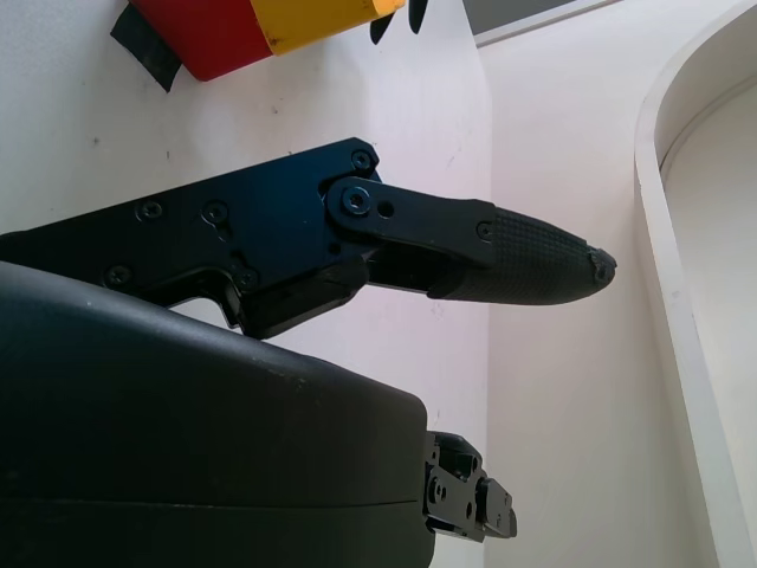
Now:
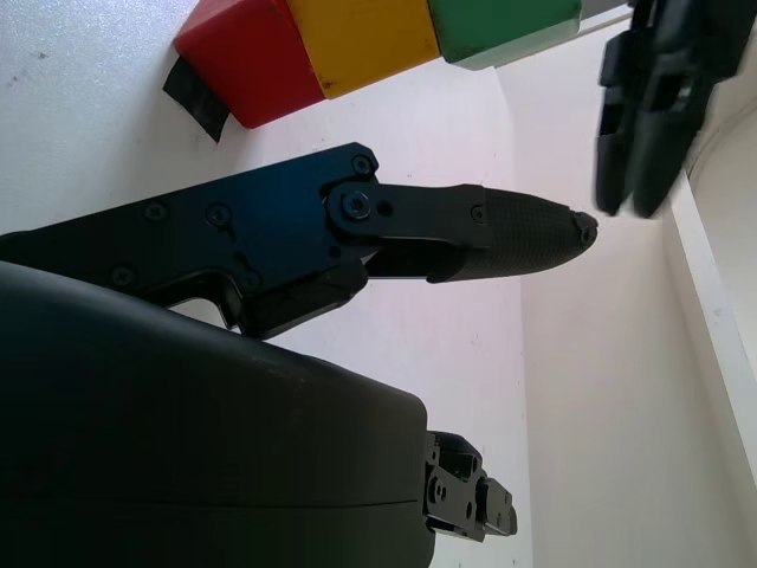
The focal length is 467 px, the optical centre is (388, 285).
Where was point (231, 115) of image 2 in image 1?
[183, 66]
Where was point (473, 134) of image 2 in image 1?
[449, 109]
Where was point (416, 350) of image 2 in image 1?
[373, 313]
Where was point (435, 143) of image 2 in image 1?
[406, 114]
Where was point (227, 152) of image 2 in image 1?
[179, 103]
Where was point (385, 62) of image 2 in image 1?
[328, 20]
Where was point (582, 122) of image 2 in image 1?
[564, 105]
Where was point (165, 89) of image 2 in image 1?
[112, 34]
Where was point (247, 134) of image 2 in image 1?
[200, 86]
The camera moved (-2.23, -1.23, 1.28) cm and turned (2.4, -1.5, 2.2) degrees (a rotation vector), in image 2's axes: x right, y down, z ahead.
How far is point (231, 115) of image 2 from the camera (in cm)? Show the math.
In image 1: (183, 66)
Lens distortion: small
Corrected for the turn = (183, 66) rotated by (-2.4, 1.5, -2.2) degrees = (193, 99)
Shift in x = 193 − 231 = -38 px
Pixels from centre = 193 − 388 = -195 px
Depth = (focal length × move right − pixels from centre × move ahead) / shift = (467 × (-2.23) − (-195) × 1.28) / (-38) = (-1041.41 − (-249.6)) / (-38) = -791.81 / (-38) = 20.8 cm
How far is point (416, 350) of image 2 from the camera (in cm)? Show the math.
In image 1: (373, 313)
Lens distortion: small
Corrected for the turn = (373, 313) rotated by (-2.4, 1.5, -2.2) degrees = (387, 333)
Shift in x = 387 − 416 = -29 px
Pixels from centre = 387 − 388 = -1 px
Depth = (focal length × move right − pixels from centre × move ahead) / shift = (467 × (-2.23) − (-1) × 1.28) / (-29) = (-1041.41 − (-1.28)) / (-29) = -1040.13 / (-29) = 35.9 cm
